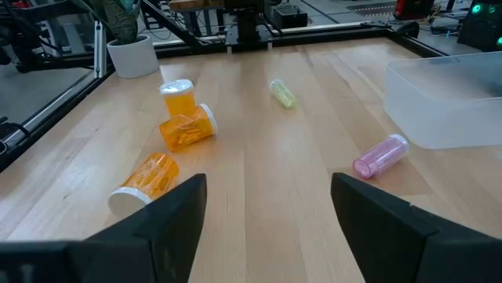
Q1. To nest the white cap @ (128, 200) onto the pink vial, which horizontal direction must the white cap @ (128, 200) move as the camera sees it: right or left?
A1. right

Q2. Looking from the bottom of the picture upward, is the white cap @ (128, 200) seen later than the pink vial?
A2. no

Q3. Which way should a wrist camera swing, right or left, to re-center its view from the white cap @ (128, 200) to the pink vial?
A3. right

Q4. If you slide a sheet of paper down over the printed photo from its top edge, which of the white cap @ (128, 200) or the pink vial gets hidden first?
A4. the pink vial

